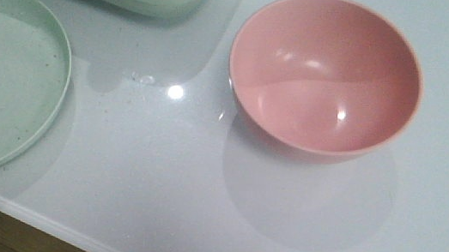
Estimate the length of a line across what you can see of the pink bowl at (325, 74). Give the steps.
Real span: about 13.0 cm
Edges: (230, 56), (419, 93)
Apparent span = sqrt((419 - 230)^2 + (93 - 56)^2) = 193 px
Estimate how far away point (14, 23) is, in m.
0.371
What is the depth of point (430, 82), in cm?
36.5
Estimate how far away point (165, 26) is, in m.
0.380
